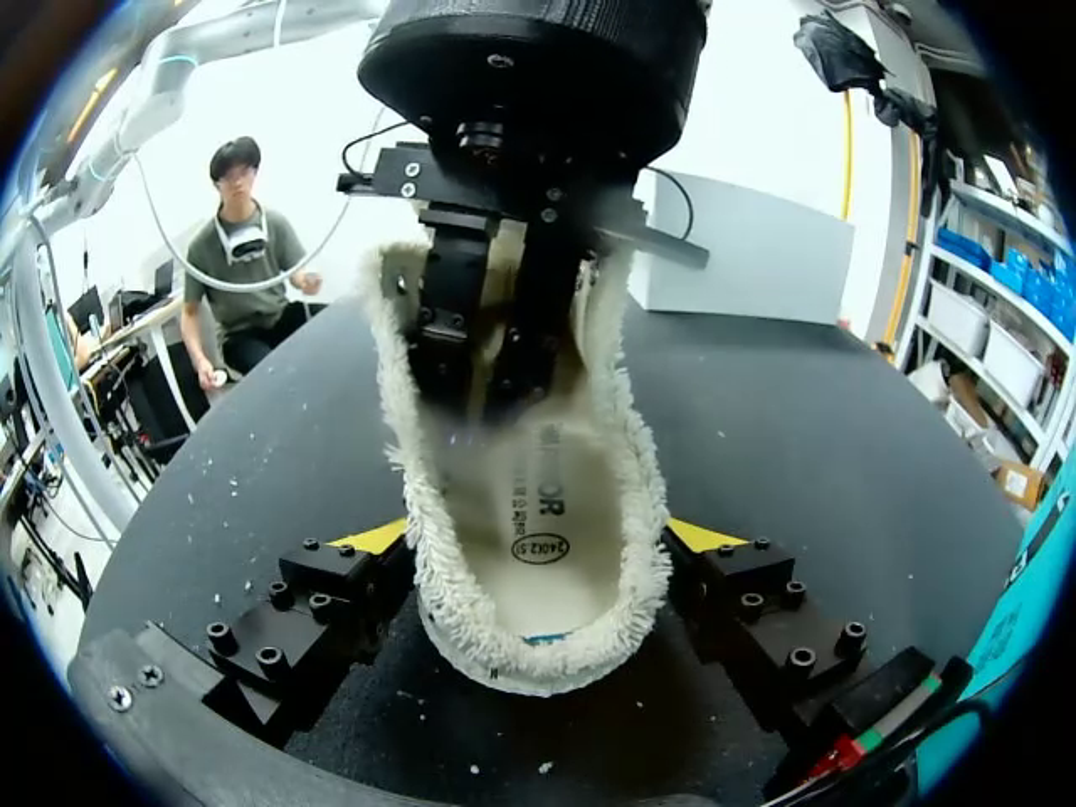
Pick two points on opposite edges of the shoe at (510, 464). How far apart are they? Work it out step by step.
True span ≈ 7.3 cm
Endpoints: (404, 480), (652, 443)
Apparent span = √((652 - 404)² + (480 - 443)²) = 251 px
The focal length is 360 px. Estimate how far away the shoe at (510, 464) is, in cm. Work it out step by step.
Distance from the camera = focal length × true span / apparent span = 360 × 7.3 / 251 = 10.5 cm
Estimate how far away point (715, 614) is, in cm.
6.5
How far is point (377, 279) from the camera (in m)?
0.11
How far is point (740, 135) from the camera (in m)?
1.10
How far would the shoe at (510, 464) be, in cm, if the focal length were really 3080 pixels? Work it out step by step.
Distance from the camera = focal length × true span / apparent span = 3080 × 7.3 / 251 = 89.6 cm
